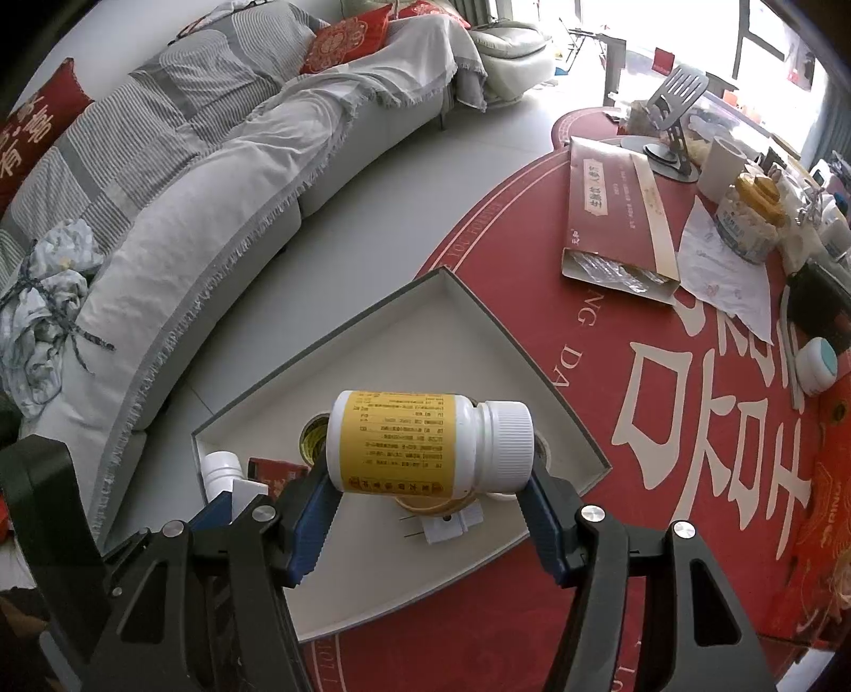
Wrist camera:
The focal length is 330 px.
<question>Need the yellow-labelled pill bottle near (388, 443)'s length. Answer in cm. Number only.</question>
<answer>6.1</answer>
